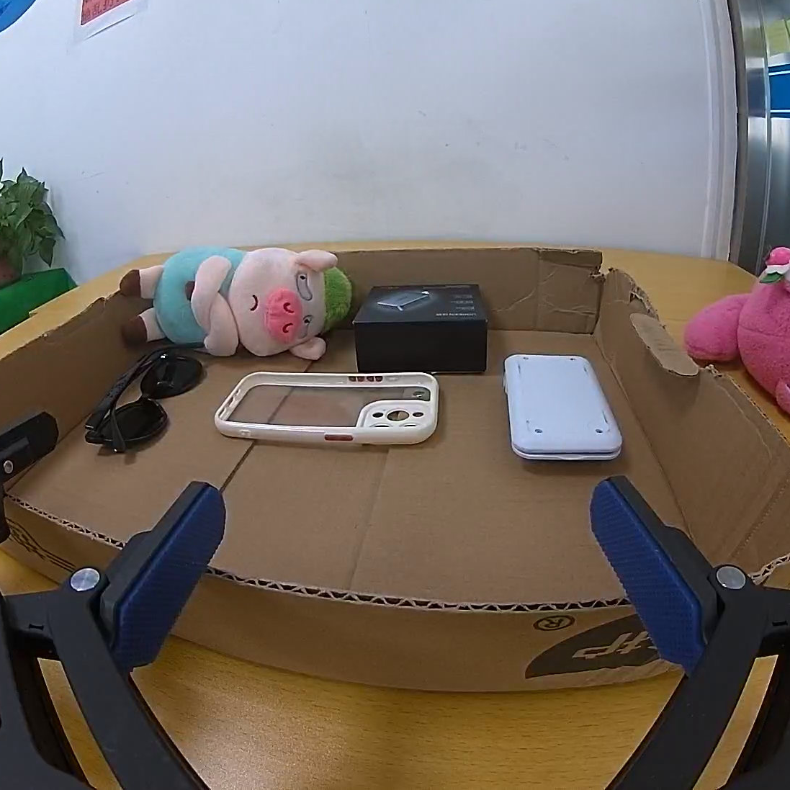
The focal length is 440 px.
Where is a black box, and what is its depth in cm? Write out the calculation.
Pixel: (420, 328)
Edges: (353, 329), (487, 329)
Size in pixels = 487 - 353 = 134 px
Real size ≈ 8.8 cm
Depth = focal length * real size / size in pixels = 440 * 8.8 / 134 = 28.9 cm
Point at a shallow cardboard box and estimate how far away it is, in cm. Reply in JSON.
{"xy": [375, 609], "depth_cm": 10.0}
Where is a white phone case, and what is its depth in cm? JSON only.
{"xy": [332, 408], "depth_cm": 27.2}
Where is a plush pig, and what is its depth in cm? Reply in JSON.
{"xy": [246, 307], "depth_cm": 32.2}
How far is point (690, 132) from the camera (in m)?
0.677
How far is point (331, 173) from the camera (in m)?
0.767
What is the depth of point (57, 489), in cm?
20.5
